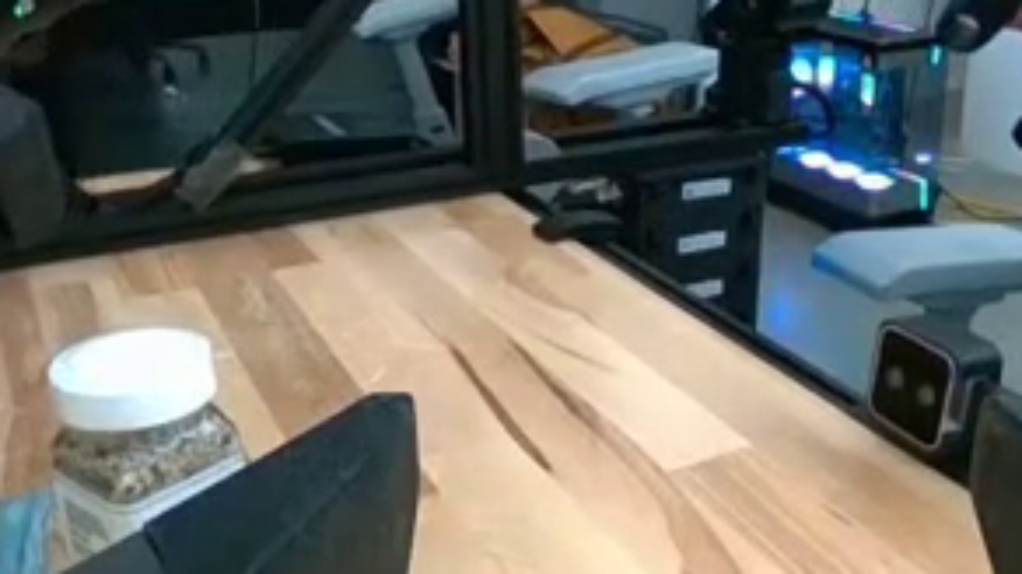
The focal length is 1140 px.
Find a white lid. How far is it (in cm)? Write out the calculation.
Location: (131, 379)
Edge pixels: (49, 390), (212, 370)
Size in pixels = √((212 − 49)² + (390 − 370)²) = 164 px
True size ≈ 4.4 cm
Distance = focal length × true size ÷ size in pixels = 1140 × 4.4 ÷ 164 = 30.6 cm
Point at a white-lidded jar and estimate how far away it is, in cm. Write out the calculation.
Location: (148, 446)
Edge pixels: (53, 458), (216, 406)
Size in pixels = √((216 − 53)² + (458 − 406)²) = 171 px
True size ≈ 4.6 cm
Distance = focal length × true size ÷ size in pixels = 1140 × 4.6 ÷ 171 = 30.7 cm
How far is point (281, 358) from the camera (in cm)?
57.4
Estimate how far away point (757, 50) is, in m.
0.796
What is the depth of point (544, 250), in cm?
70.4
